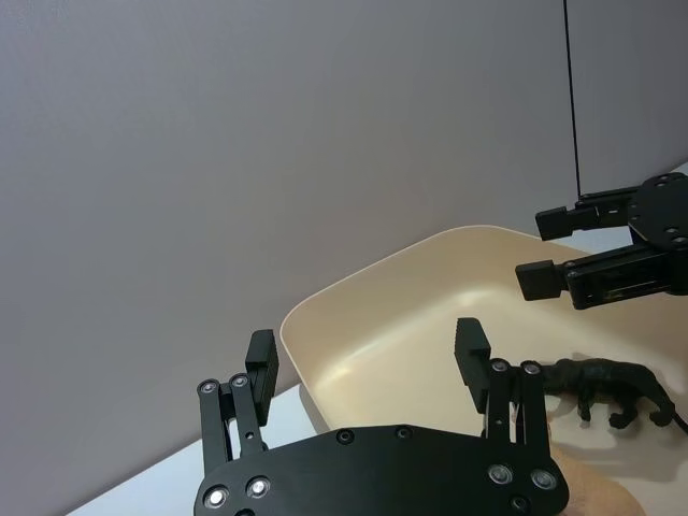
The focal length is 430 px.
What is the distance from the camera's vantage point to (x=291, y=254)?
0.384 metres

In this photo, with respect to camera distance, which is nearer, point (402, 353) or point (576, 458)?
point (576, 458)

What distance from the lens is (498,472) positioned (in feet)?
0.354

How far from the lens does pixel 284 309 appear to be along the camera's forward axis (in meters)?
0.396

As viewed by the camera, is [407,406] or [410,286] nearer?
[407,406]

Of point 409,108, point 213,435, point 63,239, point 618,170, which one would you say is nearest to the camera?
point 213,435

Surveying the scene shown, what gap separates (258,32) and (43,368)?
30.2cm

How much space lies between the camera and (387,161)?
1.323ft

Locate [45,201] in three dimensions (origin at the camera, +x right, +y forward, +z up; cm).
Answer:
(-20.8, 29.0, 3.5)

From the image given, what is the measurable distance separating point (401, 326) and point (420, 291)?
0.041 metres

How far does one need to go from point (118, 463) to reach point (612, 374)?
0.397 metres

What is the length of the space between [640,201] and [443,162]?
0.238 m

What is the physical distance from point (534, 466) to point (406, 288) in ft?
1.069

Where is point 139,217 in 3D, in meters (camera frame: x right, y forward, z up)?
(-0.157, 0.320, 0.026)

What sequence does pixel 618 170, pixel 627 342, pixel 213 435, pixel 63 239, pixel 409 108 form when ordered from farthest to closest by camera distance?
pixel 618 170, pixel 409 108, pixel 627 342, pixel 63 239, pixel 213 435

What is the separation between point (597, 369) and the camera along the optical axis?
0.291 meters

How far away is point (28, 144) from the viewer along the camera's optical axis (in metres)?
0.278

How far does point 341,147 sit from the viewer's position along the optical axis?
0.378 m

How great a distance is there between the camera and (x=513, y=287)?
0.421 meters

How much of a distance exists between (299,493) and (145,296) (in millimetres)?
274

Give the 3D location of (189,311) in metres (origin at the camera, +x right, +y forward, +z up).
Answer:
(-0.131, 0.356, -0.050)

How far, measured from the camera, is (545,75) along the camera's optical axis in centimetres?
46.1

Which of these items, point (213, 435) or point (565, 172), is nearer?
point (213, 435)
